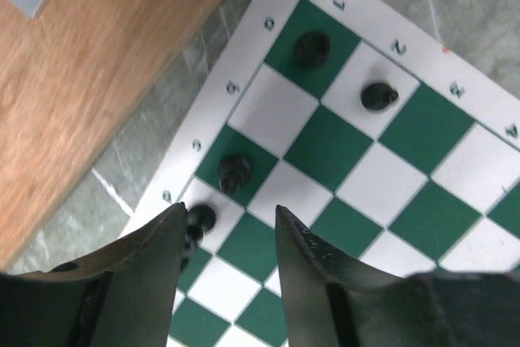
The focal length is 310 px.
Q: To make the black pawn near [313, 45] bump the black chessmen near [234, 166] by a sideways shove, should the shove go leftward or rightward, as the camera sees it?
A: leftward
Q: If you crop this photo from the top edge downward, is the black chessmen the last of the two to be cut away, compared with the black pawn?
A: yes
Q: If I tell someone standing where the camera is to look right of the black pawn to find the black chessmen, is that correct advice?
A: no
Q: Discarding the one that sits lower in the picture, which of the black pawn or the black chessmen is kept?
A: the black pawn
